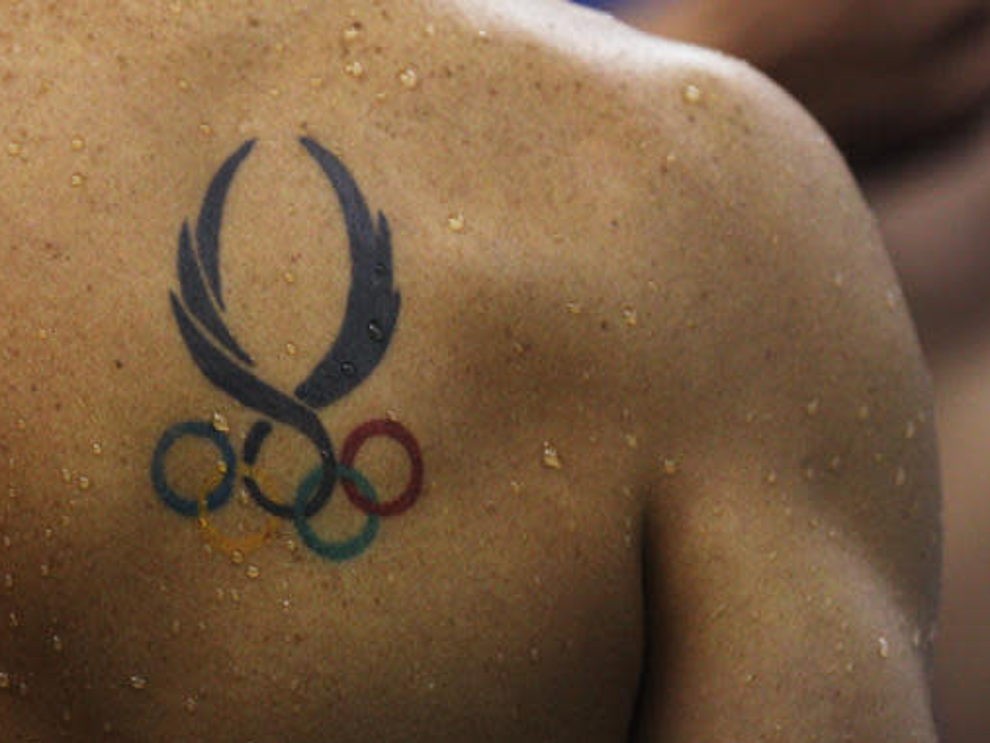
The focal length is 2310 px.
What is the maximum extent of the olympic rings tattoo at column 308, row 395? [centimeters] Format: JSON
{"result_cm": 10.6}
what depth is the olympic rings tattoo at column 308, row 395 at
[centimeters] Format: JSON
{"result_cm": 58.9}
